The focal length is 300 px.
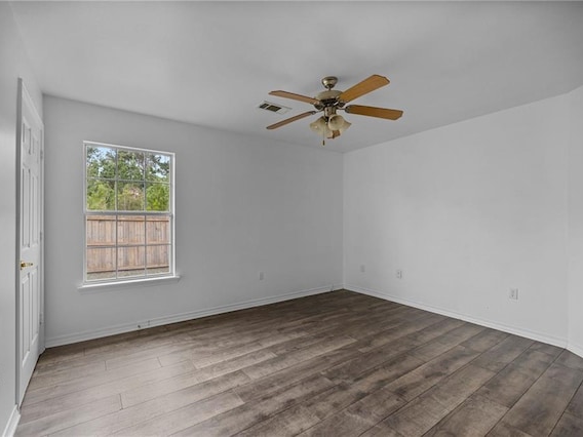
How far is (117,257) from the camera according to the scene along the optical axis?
3.45m

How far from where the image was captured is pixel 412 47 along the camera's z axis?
7.44 ft

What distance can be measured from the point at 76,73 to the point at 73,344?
2640 millimetres

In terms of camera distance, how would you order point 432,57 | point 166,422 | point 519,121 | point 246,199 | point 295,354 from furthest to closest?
point 246,199
point 519,121
point 295,354
point 432,57
point 166,422

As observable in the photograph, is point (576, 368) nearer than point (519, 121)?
Yes

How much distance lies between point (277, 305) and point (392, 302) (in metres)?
1.81

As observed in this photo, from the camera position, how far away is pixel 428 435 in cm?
184

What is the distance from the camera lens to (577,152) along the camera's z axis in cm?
303

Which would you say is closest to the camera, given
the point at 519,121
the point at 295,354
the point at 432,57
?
the point at 432,57

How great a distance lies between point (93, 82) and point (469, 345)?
14.8 ft

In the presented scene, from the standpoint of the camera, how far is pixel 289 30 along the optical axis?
2.05 meters

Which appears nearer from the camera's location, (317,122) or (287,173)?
(317,122)

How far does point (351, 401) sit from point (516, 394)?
127 cm

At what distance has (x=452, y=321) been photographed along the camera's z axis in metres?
3.89

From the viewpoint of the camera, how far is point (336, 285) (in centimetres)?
559

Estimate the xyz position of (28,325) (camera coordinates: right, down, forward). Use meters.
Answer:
(-2.09, 0.85, 2.33)

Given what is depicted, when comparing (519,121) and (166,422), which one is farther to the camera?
(519,121)

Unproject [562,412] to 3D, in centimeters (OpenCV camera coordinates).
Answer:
(185, 133, 210)

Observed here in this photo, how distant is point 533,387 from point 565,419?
0.38 metres

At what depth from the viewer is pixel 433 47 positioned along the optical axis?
2.27 m

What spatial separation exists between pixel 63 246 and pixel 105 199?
2.12 ft

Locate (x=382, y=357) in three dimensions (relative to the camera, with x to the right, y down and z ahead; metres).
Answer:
(0.85, 1.31, 2.86)

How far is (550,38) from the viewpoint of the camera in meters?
2.18
